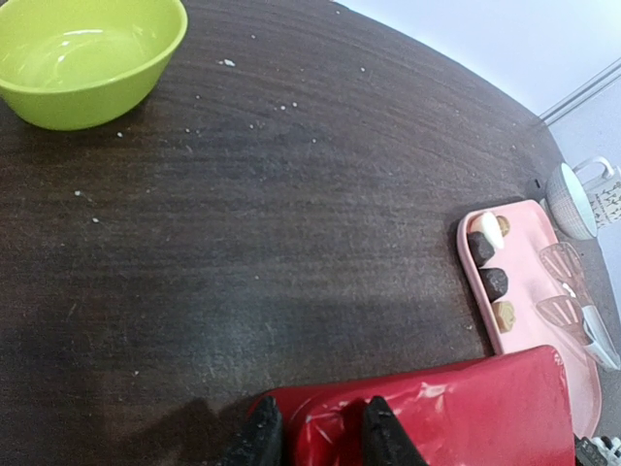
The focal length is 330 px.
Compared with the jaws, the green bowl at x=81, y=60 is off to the left.
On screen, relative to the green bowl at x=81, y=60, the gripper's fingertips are lower.
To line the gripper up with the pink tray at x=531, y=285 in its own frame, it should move 21.7 centimeters right and 7.3 centimeters down.
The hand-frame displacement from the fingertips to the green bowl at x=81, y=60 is 15.0 centimeters left, 13.0 centimeters up and 11.3 centimeters forward.
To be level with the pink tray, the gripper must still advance 18.4 centimeters.
